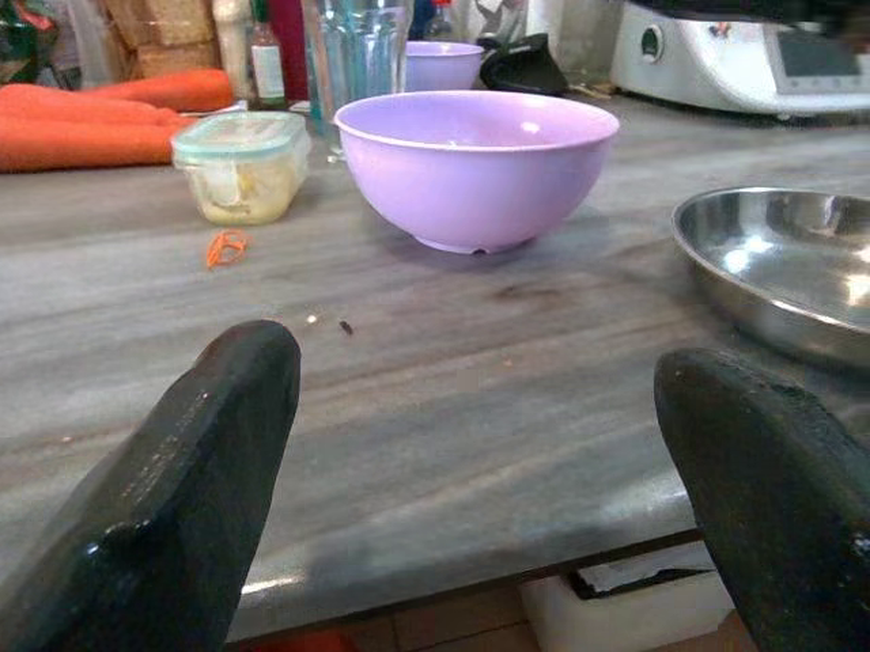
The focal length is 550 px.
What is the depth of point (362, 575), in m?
0.135
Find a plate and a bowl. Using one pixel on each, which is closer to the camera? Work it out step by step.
Plate: pixel (774, 266), depth: about 25.7 cm
Bowl: pixel (476, 165), depth: about 22.1 cm
Depths: 22.1 < 25.7
Closer: bowl
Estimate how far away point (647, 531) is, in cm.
14.5
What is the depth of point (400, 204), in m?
0.253
